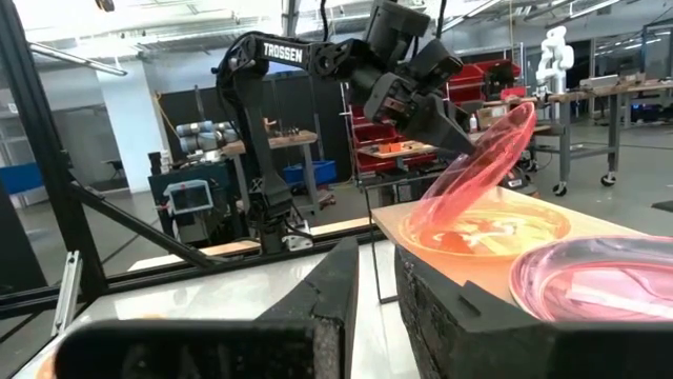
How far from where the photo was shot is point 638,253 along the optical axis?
0.24 meters

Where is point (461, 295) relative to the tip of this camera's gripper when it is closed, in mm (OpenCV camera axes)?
(14, 2, -42)

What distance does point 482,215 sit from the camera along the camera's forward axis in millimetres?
390

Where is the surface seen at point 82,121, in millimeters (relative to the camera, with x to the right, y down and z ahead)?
(-3429, -932, 4523)

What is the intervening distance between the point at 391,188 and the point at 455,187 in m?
2.55

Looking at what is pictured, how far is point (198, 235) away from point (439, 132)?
2539 millimetres

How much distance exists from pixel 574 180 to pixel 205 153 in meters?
3.55

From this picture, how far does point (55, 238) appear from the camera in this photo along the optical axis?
3672 millimetres

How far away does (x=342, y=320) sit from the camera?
60mm

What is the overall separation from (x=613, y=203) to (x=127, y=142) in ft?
18.36

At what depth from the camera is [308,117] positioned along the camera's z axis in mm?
4350

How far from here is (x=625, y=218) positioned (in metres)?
2.51

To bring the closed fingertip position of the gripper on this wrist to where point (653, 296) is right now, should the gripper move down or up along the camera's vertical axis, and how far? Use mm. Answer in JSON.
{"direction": "down", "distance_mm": 44}

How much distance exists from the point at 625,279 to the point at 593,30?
589.7 cm

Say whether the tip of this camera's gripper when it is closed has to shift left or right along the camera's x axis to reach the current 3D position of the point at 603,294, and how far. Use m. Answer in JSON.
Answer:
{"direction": "right", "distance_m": 0.153}

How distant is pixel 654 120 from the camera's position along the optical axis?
16.229ft

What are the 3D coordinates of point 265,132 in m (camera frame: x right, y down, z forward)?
(-0.144, -0.118, 0.680)

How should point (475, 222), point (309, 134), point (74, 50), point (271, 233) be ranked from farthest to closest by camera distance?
point (74, 50)
point (309, 134)
point (271, 233)
point (475, 222)

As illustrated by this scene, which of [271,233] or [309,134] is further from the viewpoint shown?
[309,134]

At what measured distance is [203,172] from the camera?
251.8 centimetres

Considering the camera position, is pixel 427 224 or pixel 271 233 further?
pixel 271 233

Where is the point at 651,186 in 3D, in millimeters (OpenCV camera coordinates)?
(2804, -37, 3006)

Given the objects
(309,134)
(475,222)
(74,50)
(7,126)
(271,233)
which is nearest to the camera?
(475,222)

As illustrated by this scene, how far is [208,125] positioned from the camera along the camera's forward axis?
2.60 m

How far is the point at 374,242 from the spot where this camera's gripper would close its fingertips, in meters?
0.62

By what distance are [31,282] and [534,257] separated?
337.6 cm

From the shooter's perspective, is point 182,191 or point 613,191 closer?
point 182,191
